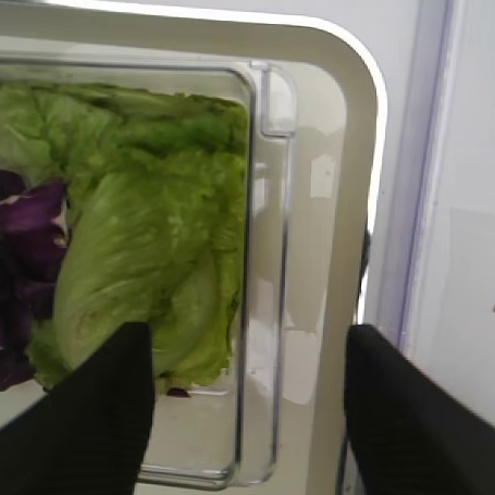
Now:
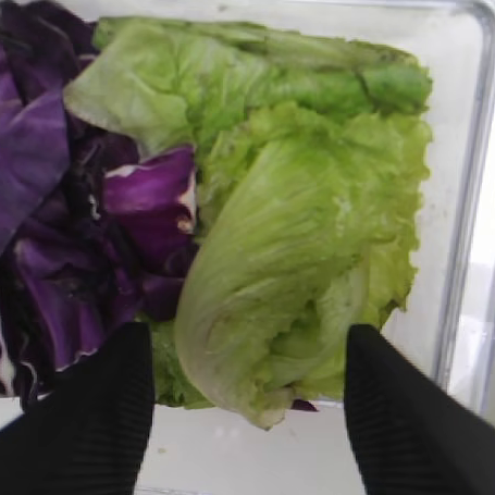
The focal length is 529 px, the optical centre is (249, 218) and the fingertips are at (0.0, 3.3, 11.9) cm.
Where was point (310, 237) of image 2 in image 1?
[149, 247]
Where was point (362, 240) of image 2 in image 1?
[197, 250]
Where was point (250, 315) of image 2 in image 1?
[112, 311]
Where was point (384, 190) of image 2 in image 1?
[207, 210]
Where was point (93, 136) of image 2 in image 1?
out of view
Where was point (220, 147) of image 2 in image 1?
[78, 179]
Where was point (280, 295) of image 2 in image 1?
[133, 294]
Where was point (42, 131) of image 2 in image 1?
out of view
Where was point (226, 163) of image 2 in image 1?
[76, 191]
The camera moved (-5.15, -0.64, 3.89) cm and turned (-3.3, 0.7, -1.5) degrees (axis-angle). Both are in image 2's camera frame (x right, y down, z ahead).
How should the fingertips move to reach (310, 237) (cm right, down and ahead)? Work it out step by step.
Same point in image 1: (149, 247)
Lens distortion: small
Corrected for the turn = (149, 247) rotated by (3.3, -0.7, 1.5) degrees = (142, 214)
Disparity in x = 142 - 310 = -168 px
Pixels from centre = 142 - 249 = -107 px
Depth = (focal length × move right - pixels from centre × move ahead) / disparity = (529 × (-5.15) - (-107) × 3.89) / (-168) = (-2724.35 - (-416.23)) / (-168) = -2308.12 / (-168) = 13.7 cm
Right of the camera = (x - centre x) × depth / focal length = (310 - 249) × 13.7 / 529 = 1.6 cm
Down from the camera = (y - centre y) × depth / focal length = (237 - 218) × 13.7 / 529 = 0.5 cm
Offset = (right, down, depth) - fingertips = (1.6, 0.5, 13.7) - (0.0, 3.3, 11.9) = (1.6, -2.8, 1.8) cm
Between the fingers? no
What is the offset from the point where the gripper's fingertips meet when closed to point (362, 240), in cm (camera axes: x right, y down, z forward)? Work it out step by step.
Same point in image 1: (197, 250)
Lens distortion: small
Corrected for the turn = (197, 250) rotated by (3.3, -0.7, 1.5) degrees = (190, 218)
Disparity in x = 190 - 362 = -172 px
Pixels from centre = 190 - 249 = -59 px
Depth = (focal length × move right - pixels from centre × move ahead) / disparity = (529 × (-5.15) - (-59) × 3.89) / (-172) = (-2724.35 - (-229.51)) / (-172) = -2494.84 / (-172) = 14.5 cm
Right of the camera = (x - centre x) × depth / focal length = (362 - 249) × 14.5 / 529 = 3.1 cm
Down from the camera = (y - centre y) × depth / focal length = (240 - 218) × 14.5 / 529 = 0.6 cm
Offset = (right, down, depth) - fingertips = (3.1, 0.6, 14.5) - (0.0, 3.3, 11.9) = (3.1, -2.7, 2.6) cm
Between the fingers? no
